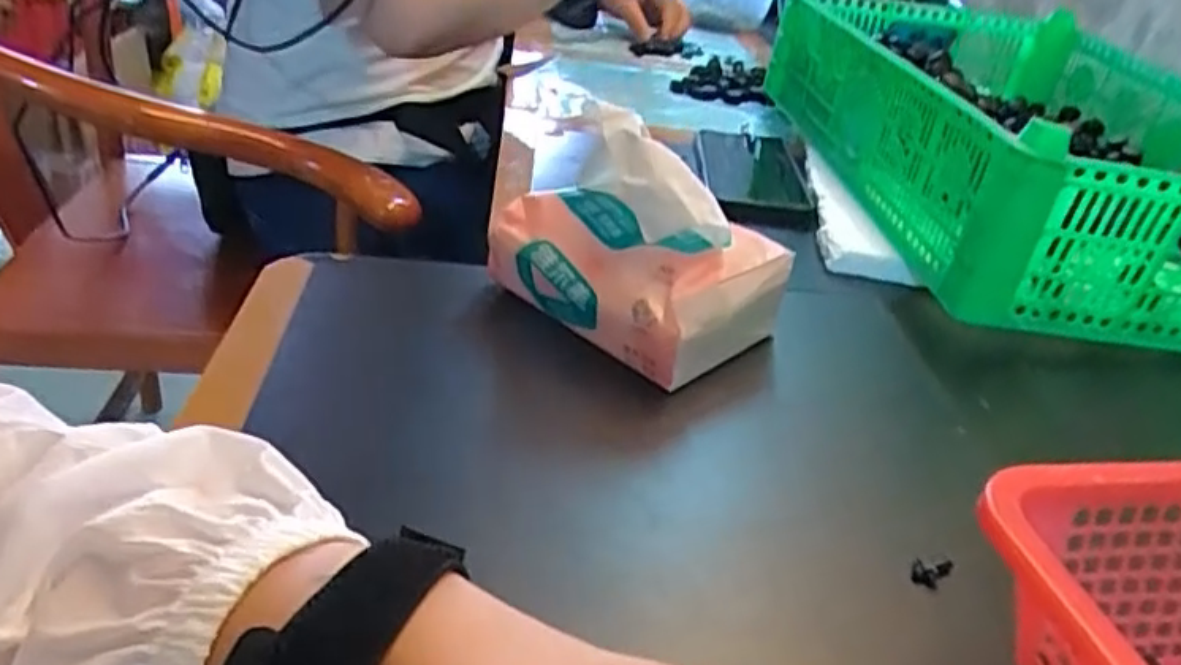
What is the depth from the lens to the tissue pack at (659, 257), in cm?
46.5
